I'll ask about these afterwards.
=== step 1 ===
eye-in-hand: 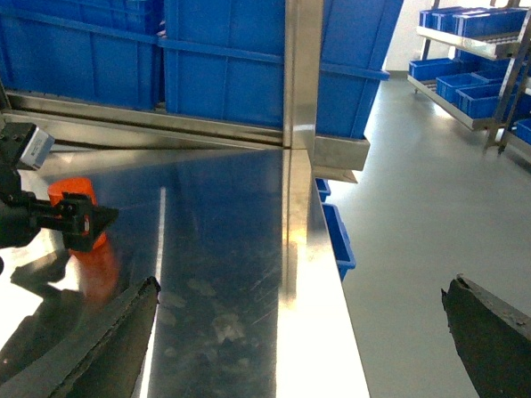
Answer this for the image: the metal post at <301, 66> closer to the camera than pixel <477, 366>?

No

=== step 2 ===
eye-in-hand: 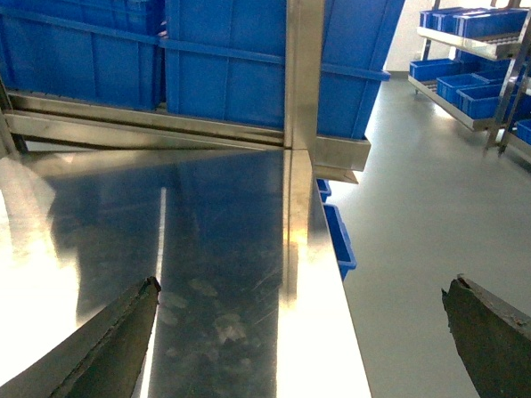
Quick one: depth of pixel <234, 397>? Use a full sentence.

The camera sees pixel <234, 397> at a depth of 28.2 centimeters.

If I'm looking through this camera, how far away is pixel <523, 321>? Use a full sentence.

The distance from the camera to pixel <523, 321> comes out to 7.6 centimeters.

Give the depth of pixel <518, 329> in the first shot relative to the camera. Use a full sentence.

The image puts pixel <518, 329> in the first shot at a depth of 7.3 centimeters.

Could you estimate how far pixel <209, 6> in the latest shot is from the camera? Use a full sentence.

From where the picture was taken, pixel <209, 6> in the latest shot is about 69.1 centimeters away.

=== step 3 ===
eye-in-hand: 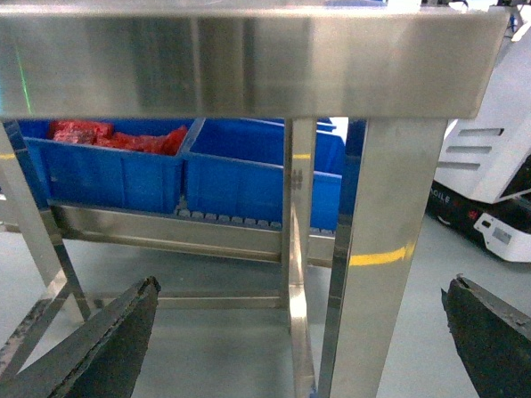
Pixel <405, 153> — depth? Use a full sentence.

The depth of pixel <405, 153> is 16.9 centimeters.

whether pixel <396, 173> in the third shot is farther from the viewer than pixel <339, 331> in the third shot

No

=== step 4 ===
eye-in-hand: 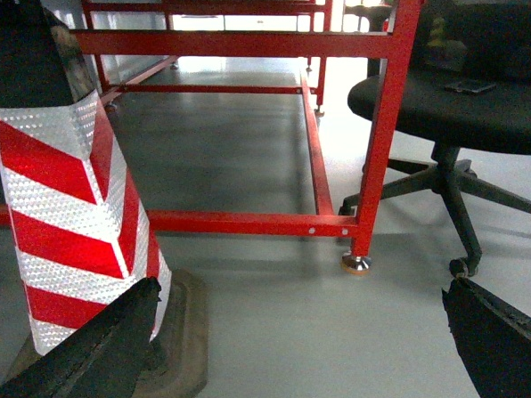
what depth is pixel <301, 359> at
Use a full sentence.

The z-distance from the camera to pixel <301, 359> is 72.1 centimeters.

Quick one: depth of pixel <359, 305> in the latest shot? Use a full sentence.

Pixel <359, 305> in the latest shot sits 84.8 centimeters from the camera.

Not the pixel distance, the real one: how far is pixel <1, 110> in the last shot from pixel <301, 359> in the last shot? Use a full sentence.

The straight-line distance between pixel <1, 110> in the last shot and pixel <301, 359> in the last shot is 65.7 centimeters.

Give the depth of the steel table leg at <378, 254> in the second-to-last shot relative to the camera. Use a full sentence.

Looking through the camera, the steel table leg at <378, 254> in the second-to-last shot is about 19.2 centimeters away.

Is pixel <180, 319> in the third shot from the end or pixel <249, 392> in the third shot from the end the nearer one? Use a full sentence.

Between pixel <180, 319> in the third shot from the end and pixel <249, 392> in the third shot from the end, the one closer to the camera is pixel <249, 392> in the third shot from the end.

